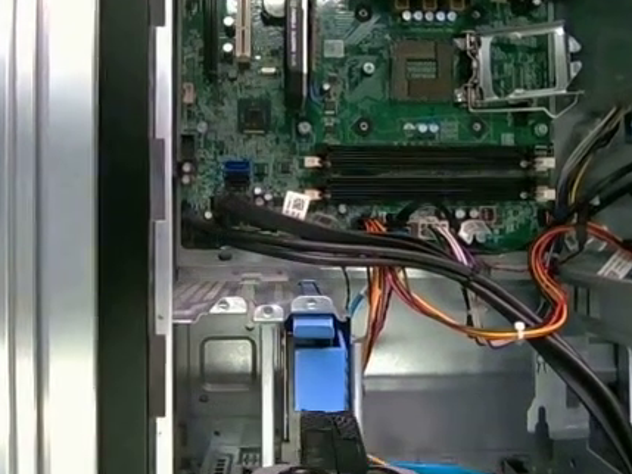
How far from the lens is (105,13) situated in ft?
0.704

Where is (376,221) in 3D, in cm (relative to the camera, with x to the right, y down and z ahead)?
(3.6, -1.0, 35.6)

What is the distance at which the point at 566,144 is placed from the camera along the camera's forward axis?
1.302ft

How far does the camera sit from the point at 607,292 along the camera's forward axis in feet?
1.071

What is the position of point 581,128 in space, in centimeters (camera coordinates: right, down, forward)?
(18.0, -7.4, 39.7)

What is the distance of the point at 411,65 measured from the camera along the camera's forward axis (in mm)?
378

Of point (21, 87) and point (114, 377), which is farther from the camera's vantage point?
point (21, 87)

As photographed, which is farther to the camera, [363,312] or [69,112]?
[69,112]

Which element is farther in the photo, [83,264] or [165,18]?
[83,264]

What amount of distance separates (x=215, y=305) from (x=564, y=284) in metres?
0.237

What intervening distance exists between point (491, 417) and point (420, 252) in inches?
6.19

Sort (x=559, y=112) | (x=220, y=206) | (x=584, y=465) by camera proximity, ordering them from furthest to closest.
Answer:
(x=559, y=112) → (x=584, y=465) → (x=220, y=206)

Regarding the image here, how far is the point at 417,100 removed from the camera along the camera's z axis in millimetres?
378

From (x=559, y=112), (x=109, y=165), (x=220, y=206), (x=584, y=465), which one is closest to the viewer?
(x=109, y=165)

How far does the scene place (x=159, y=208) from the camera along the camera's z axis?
224 mm

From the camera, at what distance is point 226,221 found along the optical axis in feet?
1.089

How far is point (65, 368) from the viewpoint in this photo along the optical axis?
0.388 meters

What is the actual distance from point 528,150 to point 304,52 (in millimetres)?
166

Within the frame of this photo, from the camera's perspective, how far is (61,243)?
38.5 cm

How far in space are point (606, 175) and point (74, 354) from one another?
1.207ft

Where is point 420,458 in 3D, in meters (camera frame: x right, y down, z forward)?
(0.071, 0.150, 0.405)

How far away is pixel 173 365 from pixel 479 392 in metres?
0.249

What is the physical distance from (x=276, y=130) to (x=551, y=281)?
19.2cm
